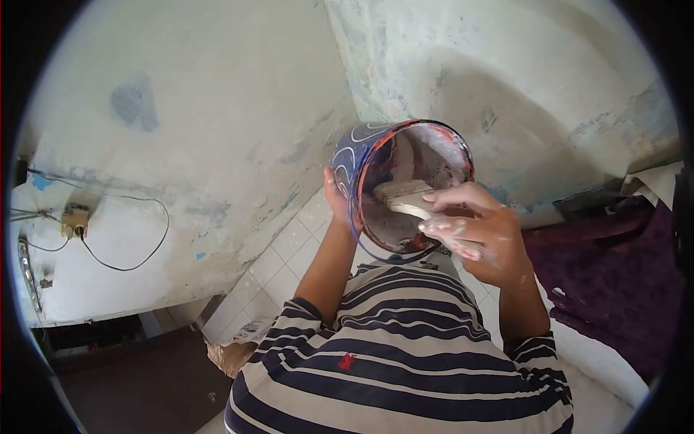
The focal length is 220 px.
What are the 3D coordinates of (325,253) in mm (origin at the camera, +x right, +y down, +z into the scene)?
(-47, 54, 409)

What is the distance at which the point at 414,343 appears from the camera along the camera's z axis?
9.22 inches

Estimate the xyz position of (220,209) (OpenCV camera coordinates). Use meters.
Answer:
(-0.595, -0.066, 0.886)

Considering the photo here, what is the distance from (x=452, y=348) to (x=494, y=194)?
2.127 feet

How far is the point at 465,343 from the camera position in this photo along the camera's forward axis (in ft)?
0.71

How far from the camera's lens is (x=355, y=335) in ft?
0.88

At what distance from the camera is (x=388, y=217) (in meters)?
0.35

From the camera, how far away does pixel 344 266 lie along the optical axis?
420 millimetres

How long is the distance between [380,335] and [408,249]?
0.12m

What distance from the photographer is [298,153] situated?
1.08 m

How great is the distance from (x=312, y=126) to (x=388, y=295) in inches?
34.41

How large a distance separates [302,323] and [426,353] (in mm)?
214

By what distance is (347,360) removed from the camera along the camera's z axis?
215 mm

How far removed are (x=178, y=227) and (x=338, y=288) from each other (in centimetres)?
73.7

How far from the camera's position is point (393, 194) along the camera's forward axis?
27.9cm

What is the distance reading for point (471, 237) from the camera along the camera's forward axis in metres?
0.17

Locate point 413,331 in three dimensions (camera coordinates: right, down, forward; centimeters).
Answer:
(8.4, 14.4, 26.5)

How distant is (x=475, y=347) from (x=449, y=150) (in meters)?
0.25
